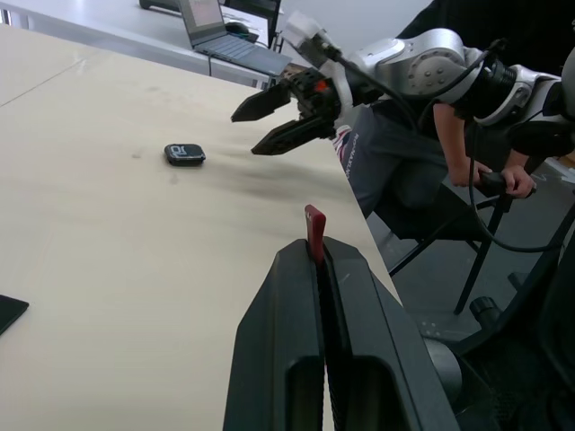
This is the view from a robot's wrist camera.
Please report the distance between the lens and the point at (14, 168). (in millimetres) 291
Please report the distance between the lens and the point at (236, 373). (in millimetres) 62
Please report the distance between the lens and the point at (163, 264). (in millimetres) 250
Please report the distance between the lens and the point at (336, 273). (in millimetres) 74
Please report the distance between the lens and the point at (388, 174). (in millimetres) 1015
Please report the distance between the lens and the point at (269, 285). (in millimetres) 75
